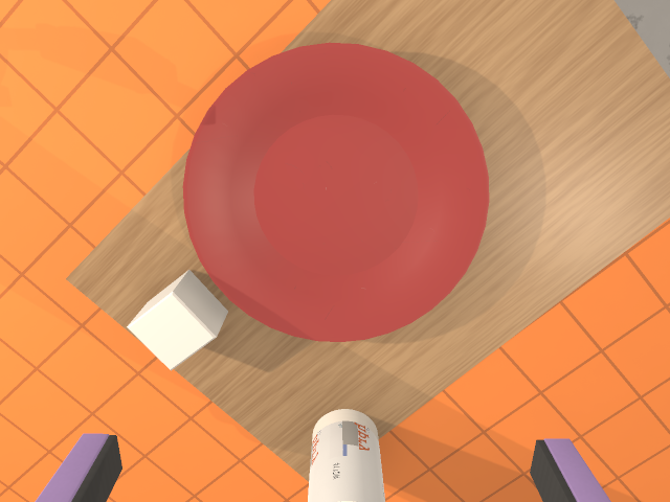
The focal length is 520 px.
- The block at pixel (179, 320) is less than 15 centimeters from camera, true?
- No.
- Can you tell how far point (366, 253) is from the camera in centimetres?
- 36.1 centimeters.
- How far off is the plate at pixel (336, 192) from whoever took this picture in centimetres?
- 34.7 centimeters.
